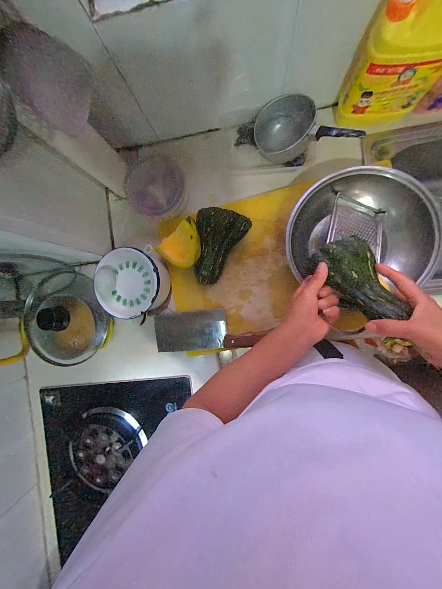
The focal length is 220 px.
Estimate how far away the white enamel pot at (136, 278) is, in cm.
51.3
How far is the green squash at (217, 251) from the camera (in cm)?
49.1
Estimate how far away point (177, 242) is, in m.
0.442
